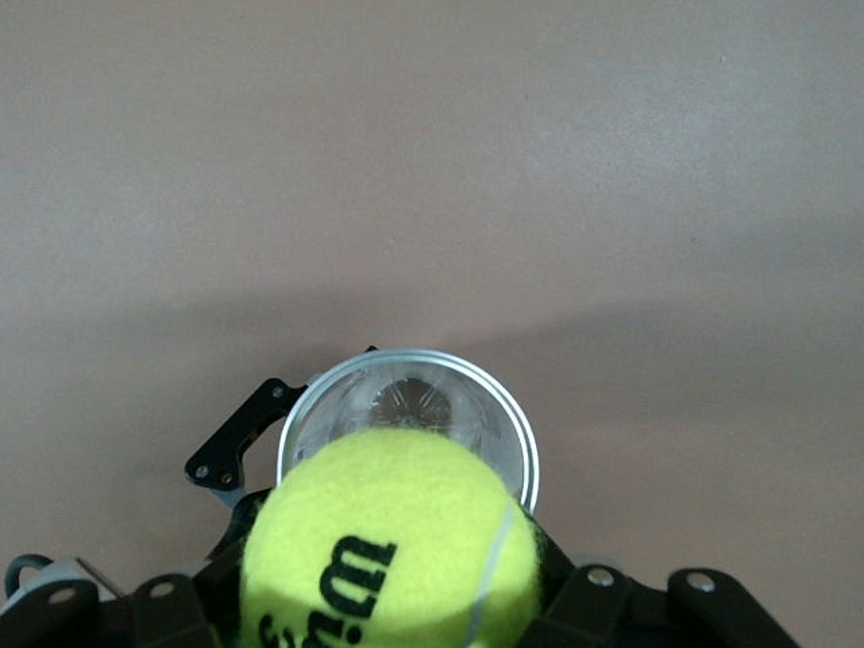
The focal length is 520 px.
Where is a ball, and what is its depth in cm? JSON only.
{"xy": [392, 543], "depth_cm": 9.7}
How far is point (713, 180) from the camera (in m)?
0.329
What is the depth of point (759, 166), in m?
0.327
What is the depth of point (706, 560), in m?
0.378
